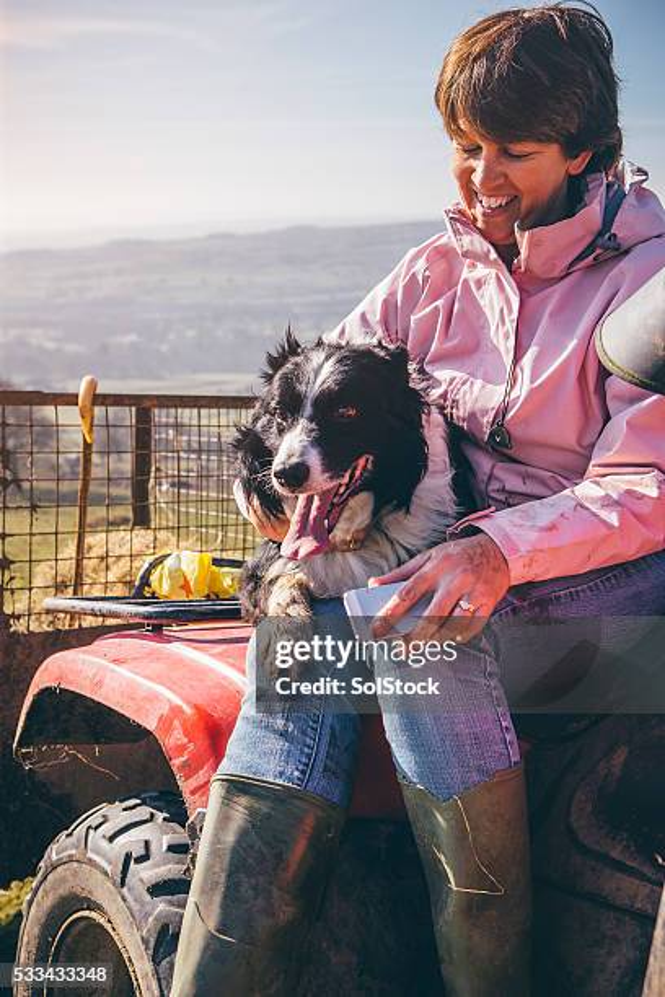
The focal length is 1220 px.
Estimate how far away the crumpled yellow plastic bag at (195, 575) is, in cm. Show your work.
Endpoints: (138, 575), (240, 575)
Physical size ≈ 30.0 cm
Size in the image = 240 - 138 = 102 px
Distance from the camera = focal length * physical size / size in the image = 1220 * 30.0 / 102 = 358.8 cm
